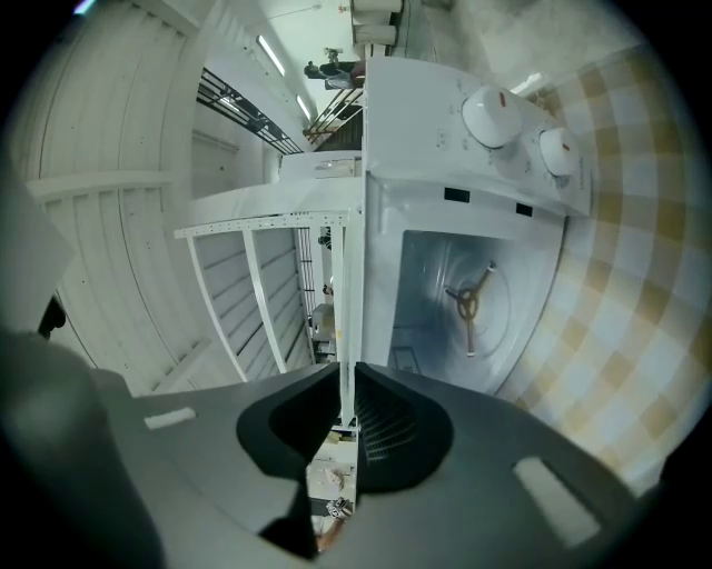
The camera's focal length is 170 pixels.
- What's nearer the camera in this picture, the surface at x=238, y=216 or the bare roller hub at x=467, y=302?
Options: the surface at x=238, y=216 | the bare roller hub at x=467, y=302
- the bare roller hub at x=467, y=302
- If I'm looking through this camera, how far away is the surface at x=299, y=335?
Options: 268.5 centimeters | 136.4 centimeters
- 136.4 centimeters
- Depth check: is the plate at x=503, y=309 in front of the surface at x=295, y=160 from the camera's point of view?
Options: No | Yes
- Yes
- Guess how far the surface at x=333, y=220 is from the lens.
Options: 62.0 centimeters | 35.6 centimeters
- 62.0 centimeters
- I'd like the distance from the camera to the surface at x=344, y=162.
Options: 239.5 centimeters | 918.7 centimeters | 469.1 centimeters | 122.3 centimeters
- 239.5 centimeters
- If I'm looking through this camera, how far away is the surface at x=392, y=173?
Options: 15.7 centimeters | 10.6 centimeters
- 10.6 centimeters
